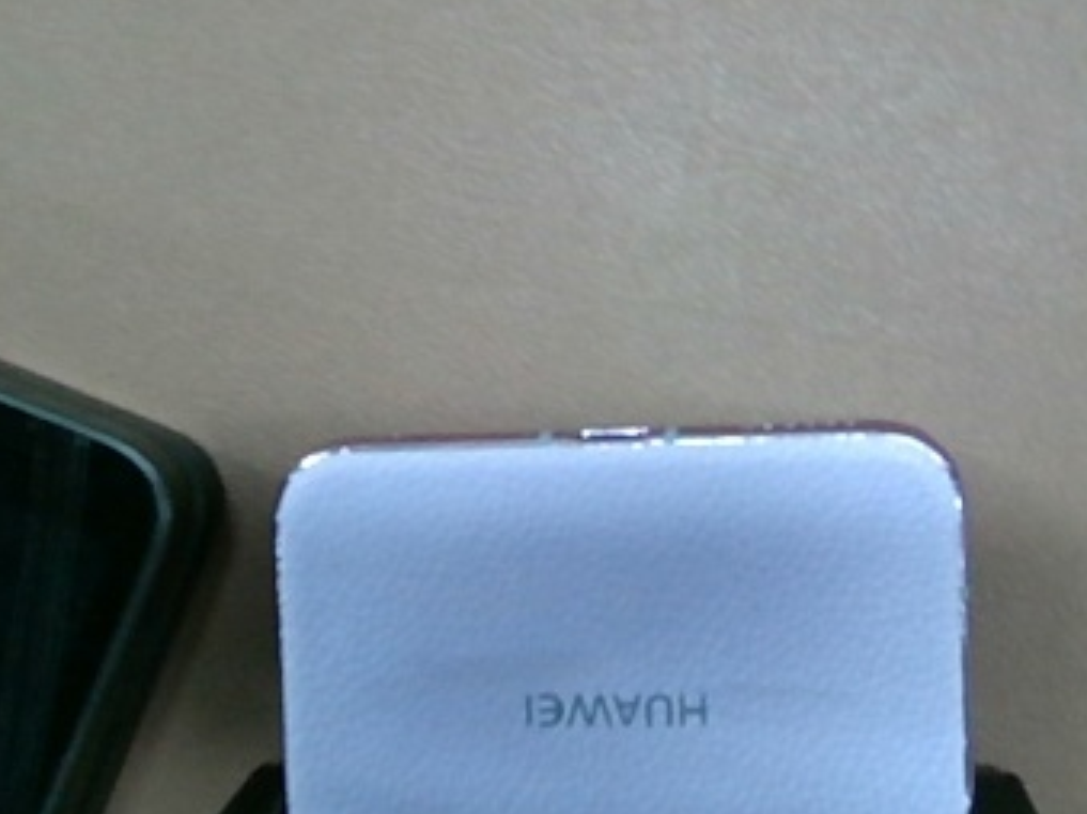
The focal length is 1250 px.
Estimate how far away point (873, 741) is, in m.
0.124
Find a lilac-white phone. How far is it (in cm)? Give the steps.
Position in the image: (630, 729)
Edge pixels: (285, 770), (965, 761)
Size in the image = √((965 - 285)² + (770 - 761)²) = 680 px
True size ≈ 6.8 cm
Distance from the camera = focal length × true size / size in the image = 1250 × 6.8 / 680 = 12.5 cm
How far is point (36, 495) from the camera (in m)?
0.131
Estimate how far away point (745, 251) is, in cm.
14.6
